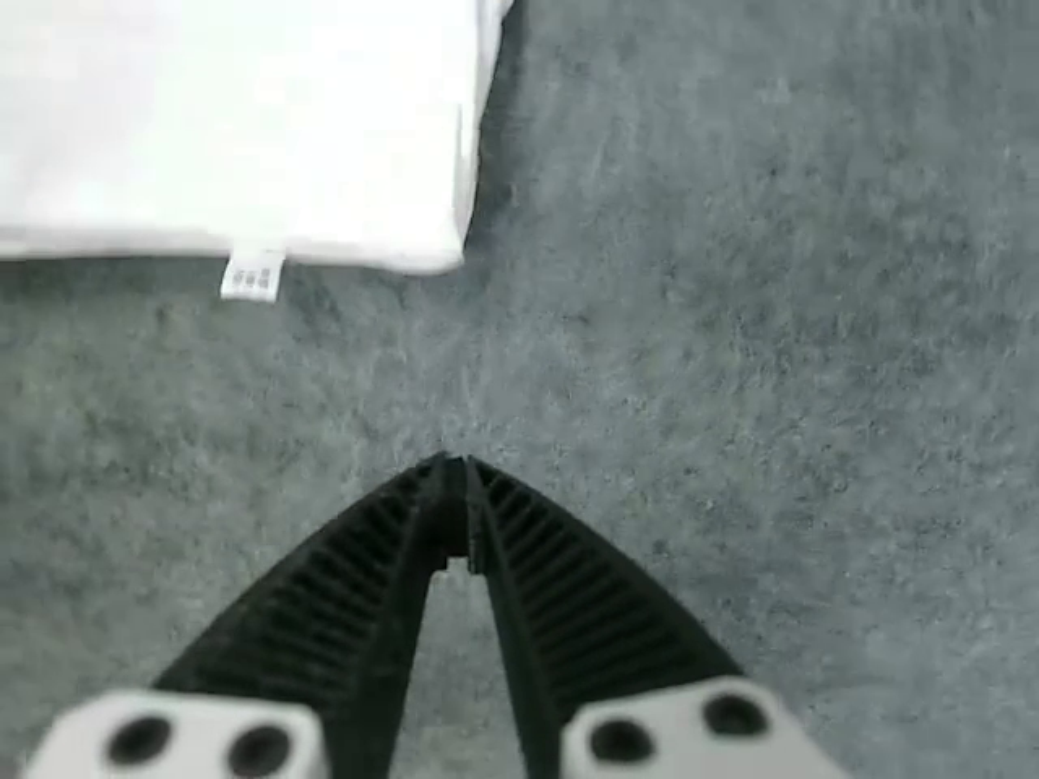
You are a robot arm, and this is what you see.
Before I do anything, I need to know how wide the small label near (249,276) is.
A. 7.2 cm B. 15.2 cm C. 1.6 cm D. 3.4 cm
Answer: C
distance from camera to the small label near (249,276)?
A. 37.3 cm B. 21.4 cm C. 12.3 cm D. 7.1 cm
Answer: B
